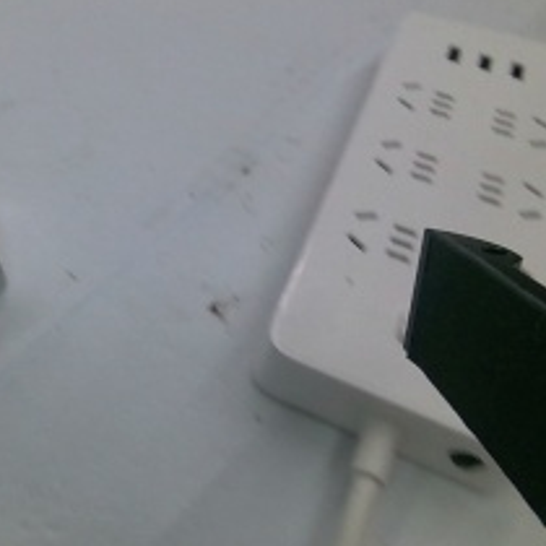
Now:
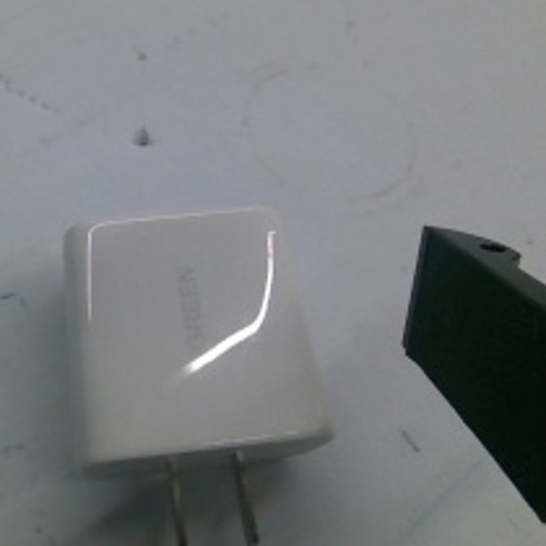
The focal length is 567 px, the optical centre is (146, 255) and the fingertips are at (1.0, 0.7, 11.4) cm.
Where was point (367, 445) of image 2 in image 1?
[49, 282]
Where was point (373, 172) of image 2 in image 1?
[63, 150]
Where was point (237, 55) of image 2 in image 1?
out of view
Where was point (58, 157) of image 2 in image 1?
out of view
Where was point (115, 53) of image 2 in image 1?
out of view
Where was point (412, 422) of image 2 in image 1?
[75, 267]
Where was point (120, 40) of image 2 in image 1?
out of view
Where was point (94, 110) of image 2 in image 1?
out of view
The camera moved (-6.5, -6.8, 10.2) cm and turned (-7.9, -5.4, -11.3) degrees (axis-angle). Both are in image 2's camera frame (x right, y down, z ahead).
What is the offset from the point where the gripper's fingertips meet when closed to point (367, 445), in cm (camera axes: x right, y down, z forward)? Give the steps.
Match in image 1: (49, 282)
Lens distortion: small
Without the rotation = (49, 282) rotated by (7.9, 5.4, 11.3) degrees = (107, 190)
Parallax in x = 107 − 367 = -260 px
Pixels from centre = 107 − 146 = -39 px
Depth = (focal length × move right − pixels from centre × move ahead) ÷ parallax = (567 × (-6.5) − (-39) × 10.2) ÷ (-260) = (-3685.5 − (-397.8)) ÷ (-260) = -3287.7 ÷ (-260) = 12.6 cm
Right of the camera = (x − centre x) × depth ÷ focal length = (367 − 146) × 12.6 ÷ 567 = 4.9 cm
Down from the camera = (y − centre y) × depth ÷ focal length = (445 − 255) × 12.6 ÷ 567 = 4.2 cm
Offset = (right, down, depth) − fingertips = (4.9, 4.2, 12.6) − (1.0, 0.7, 11.4) = (3.9, 3.5, 1.2) cm
Would the fingertips close on that exact spot? no
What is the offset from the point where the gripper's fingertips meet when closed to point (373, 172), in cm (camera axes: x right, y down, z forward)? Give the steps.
Match in image 1: (63, 150)
Lens distortion: small
Without the rotation = (63, 150) rotated by (7.9, 5.4, 11.3) degrees = (145, 58)
Parallax in x = 145 − 373 = -228 px
Pixels from centre = 145 − 146 = -1 px
Depth = (focal length × move right − pixels from centre × move ahead) ÷ parallax = (567 × (-6.5) − (-1) × 10.2) ÷ (-228) = (-3685.5 − (-10.2)) ÷ (-228) = -3675.3 ÷ (-228) = 16.1 cm
Right of the camera = (x − centre x) × depth ÷ focal length = (373 − 146) × 16.1 ÷ 567 = 6.4 cm
Down from the camera = (y − centre y) × depth ÷ focal length = (172 − 255) × 16.1 ÷ 567 = -2.4 cm
Offset = (right, down, depth) − fingertips = (6.4, -2.4, 16.1) − (1.0, 0.7, 11.4) = (5.4, -3.1, 4.7) cm
Would the fingertips close on that exact spot? no
